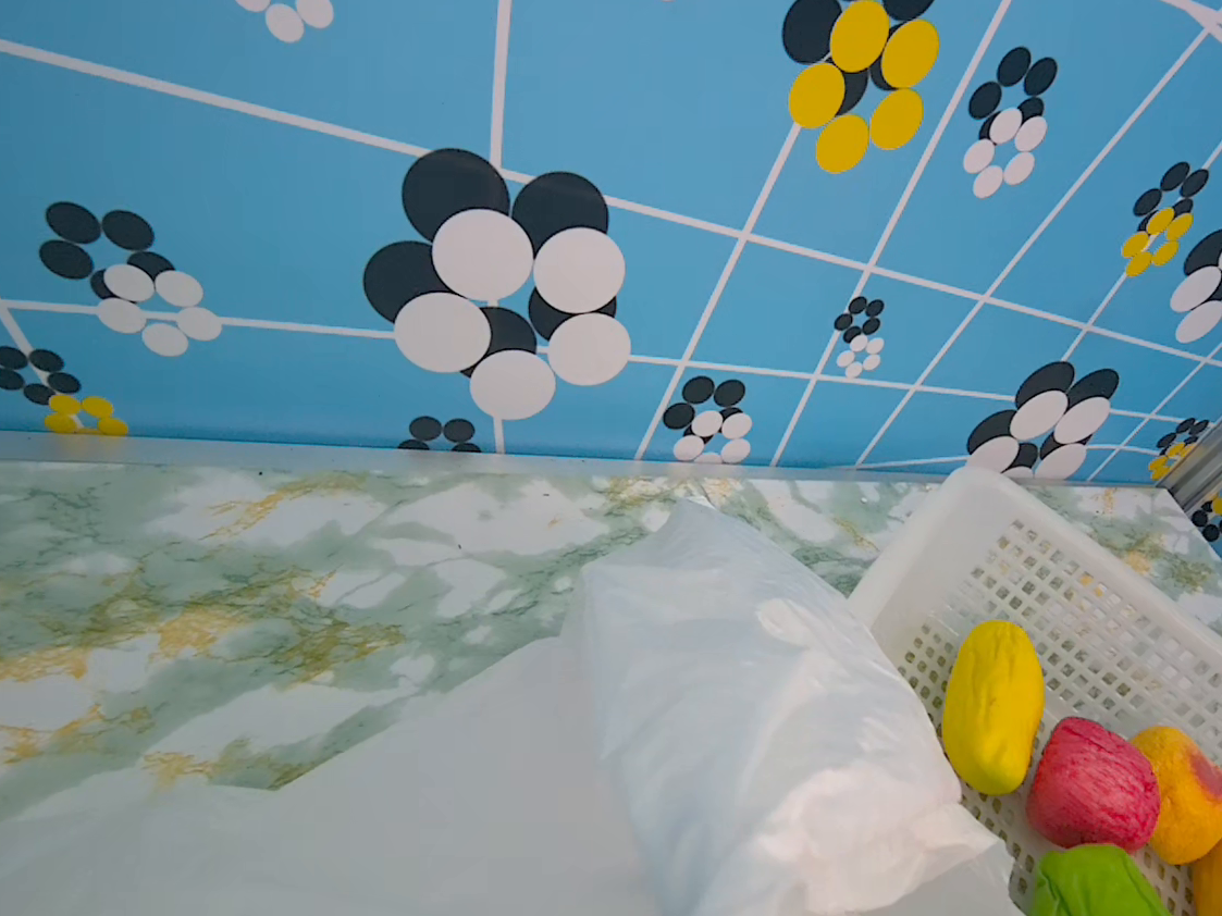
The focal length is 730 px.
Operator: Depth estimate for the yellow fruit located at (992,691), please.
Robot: 44.1 cm
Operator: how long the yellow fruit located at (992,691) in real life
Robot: 10.2 cm
